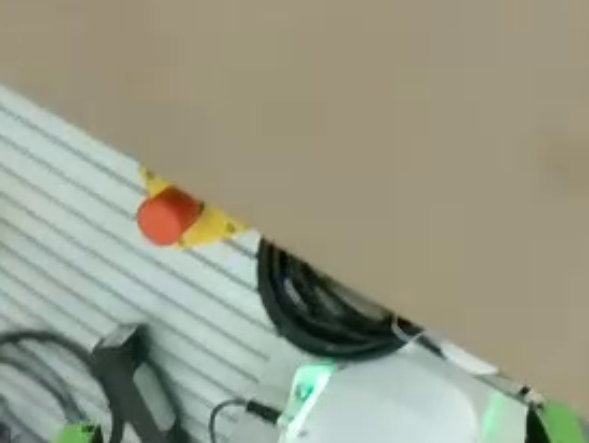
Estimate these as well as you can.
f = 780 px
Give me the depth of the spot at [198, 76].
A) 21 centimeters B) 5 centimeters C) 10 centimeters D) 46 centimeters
D)
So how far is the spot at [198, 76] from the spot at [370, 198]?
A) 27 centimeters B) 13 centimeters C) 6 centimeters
B)
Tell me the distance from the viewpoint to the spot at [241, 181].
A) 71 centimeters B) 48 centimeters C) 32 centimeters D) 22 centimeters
B)
